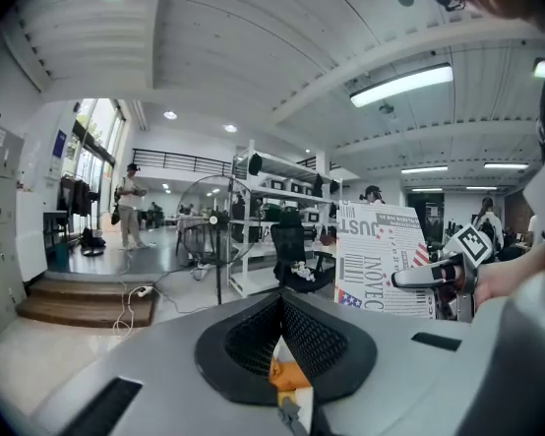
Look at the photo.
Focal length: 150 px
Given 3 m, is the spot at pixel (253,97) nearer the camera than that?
yes
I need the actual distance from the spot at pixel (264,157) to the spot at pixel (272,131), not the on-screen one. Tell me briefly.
My estimate is 1.21 m.
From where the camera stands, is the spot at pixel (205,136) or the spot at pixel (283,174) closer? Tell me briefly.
The spot at pixel (283,174) is closest.
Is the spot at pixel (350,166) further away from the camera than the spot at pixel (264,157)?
yes
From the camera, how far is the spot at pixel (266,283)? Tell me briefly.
It's about 1.95 m away.
